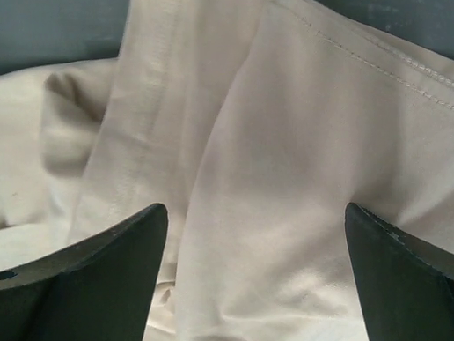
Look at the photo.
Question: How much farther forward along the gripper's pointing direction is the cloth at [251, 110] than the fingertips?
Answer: 3.2 cm.

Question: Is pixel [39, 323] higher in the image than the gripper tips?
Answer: No.

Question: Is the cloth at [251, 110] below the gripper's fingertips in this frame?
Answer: No.

